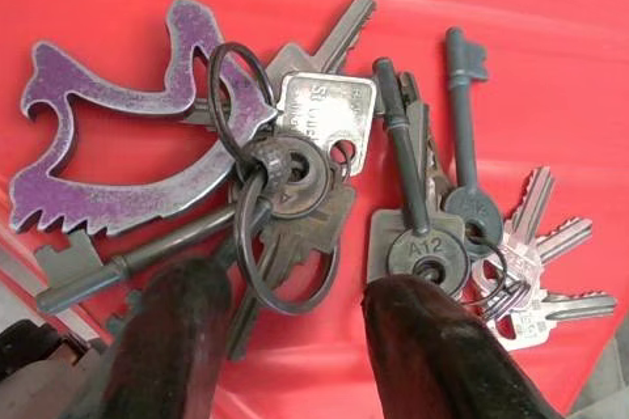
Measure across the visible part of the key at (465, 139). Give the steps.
Real span ~ 6.0 cm
Edge pixels: (454, 27), (478, 257)
Span in pixels = sqrt((478 - 454)**2 + (257 - 27)**2) = 231 px
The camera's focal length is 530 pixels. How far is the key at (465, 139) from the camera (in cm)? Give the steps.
Distance from the camera = focal length * real span / span in pixels = 530 * 6.0 / 231 = 13.8 cm
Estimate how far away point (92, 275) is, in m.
0.10
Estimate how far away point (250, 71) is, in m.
0.12
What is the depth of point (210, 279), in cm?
9.9
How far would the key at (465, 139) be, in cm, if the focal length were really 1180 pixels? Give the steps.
Distance from the camera = focal length * real span / span in pixels = 1180 * 6.0 / 231 = 30.6 cm
